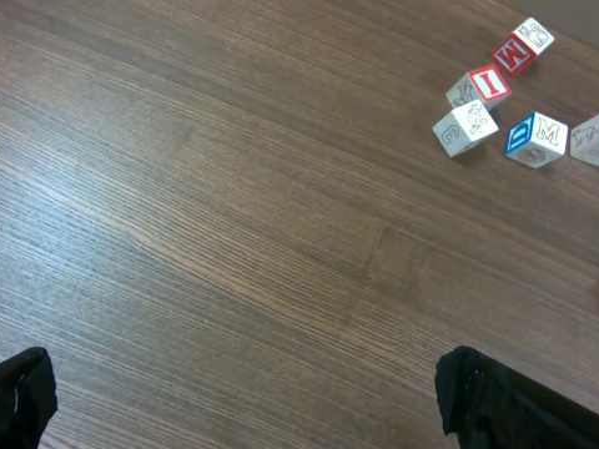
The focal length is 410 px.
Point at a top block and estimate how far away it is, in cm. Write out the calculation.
Position in the image: (530, 39)
Opposite edges: (510, 35), (533, 59)
Apparent size = √((533 − 510)² + (59 − 35)²) = 33 px
Real size ≈ 2.9 cm
Depth = focal length × real size ÷ apparent size = 410 × 2.9 ÷ 33 = 36.0 cm
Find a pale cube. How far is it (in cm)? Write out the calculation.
Position in the image: (539, 132)
Opposite edges: (527, 165), (546, 116)
Apparent size = √((546 − 527)² + (165 − 116)²) = 53 px
Real size ≈ 4.0 cm
Depth = focal length × real size ÷ apparent size = 410 × 4.0 ÷ 53 = 30.9 cm
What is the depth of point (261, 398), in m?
0.26
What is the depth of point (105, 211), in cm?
27.7
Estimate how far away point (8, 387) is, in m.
0.08
